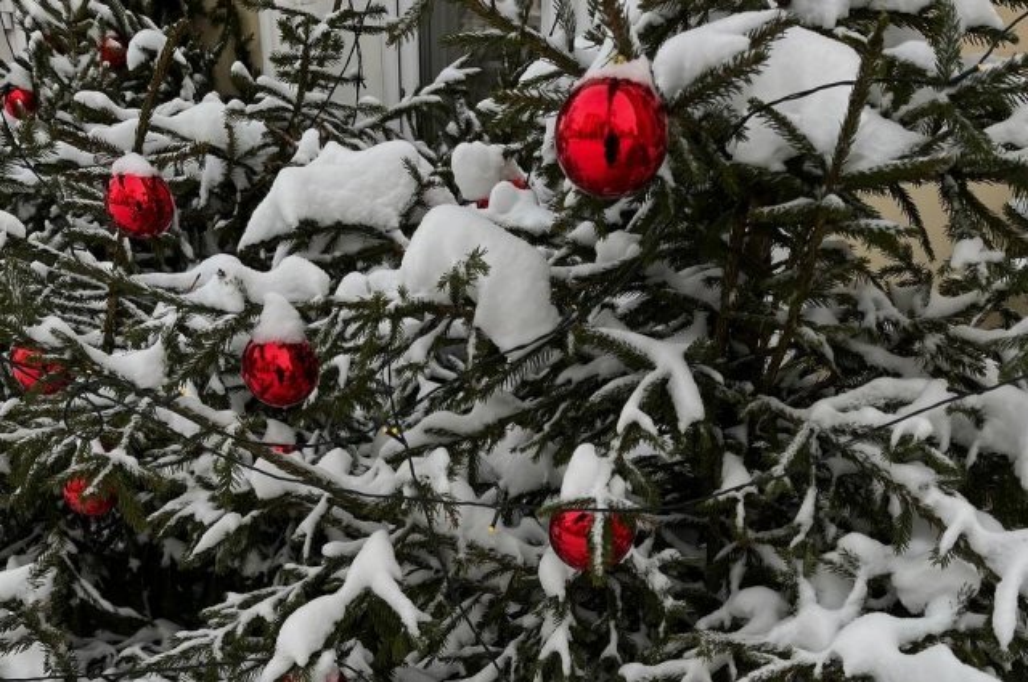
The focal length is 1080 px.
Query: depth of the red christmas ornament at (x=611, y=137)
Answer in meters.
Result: The z-distance from the camera to the red christmas ornament at (x=611, y=137) is 0.721 m.
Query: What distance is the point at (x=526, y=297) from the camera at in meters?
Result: Measured from the camera, the point at (x=526, y=297) is 0.965 m away.
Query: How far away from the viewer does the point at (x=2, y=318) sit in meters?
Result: The depth at the point at (x=2, y=318) is 0.948 m.
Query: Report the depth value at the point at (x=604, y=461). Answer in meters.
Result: In camera coordinates, the point at (x=604, y=461) has a depth of 0.855 m.
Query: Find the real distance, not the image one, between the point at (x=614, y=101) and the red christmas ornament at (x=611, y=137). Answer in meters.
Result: From the point at (x=614, y=101) to the red christmas ornament at (x=611, y=137) it is 0.023 m.
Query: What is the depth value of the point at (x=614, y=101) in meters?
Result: The point at (x=614, y=101) sits 0.717 m from the camera.
